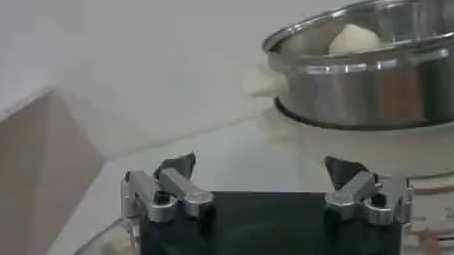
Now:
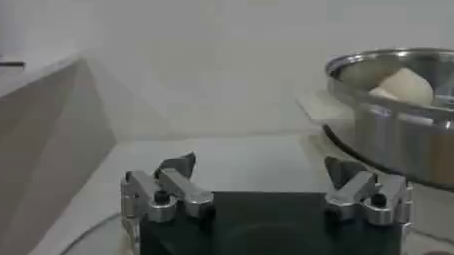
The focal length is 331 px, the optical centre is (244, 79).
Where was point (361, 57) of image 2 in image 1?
[300, 26]
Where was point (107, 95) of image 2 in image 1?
[85, 119]
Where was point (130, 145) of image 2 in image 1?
[118, 162]
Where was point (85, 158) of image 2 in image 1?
[80, 185]
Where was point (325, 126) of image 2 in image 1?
[276, 100]
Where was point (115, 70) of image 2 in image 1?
[86, 93]
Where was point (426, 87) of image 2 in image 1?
[372, 37]
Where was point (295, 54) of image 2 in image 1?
[255, 37]
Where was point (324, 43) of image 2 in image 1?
[280, 20]
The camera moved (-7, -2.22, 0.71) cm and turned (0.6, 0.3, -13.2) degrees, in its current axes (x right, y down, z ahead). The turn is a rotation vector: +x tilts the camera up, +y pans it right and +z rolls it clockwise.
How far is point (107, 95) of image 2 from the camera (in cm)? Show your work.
Same point in image 1: (85, 119)
Lens distortion: small
With the camera's turn undone = (85, 119) rotated by (-0.6, -0.3, 13.2) degrees = (77, 85)
Shift in x = 77 - 107 = -30 px
Pixels from centre = 77 - 244 = -167 px
Depth = (focal length × move right - pixels from centre × move ahead) / shift = (331 × (-7) - (-167) × 0.71) / (-30) = (-2317 - (-118.57)) / (-30) = -2198.43 / (-30) = 73.3 cm
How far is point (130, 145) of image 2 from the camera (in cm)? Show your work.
Same point in image 1: (118, 162)
Lens distortion: small
With the camera's turn undone = (118, 162) rotated by (-0.6, -0.3, 13.2) degrees = (100, 135)
Shift in x = 100 - 130 = -30 px
Pixels from centre = 100 - 244 = -144 px
Depth = (focal length × move right - pixels from centre × move ahead) / shift = (331 × (-7) - (-144) × 0.71) / (-30) = (-2317 - (-102.24)) / (-30) = -2214.76 / (-30) = 73.8 cm
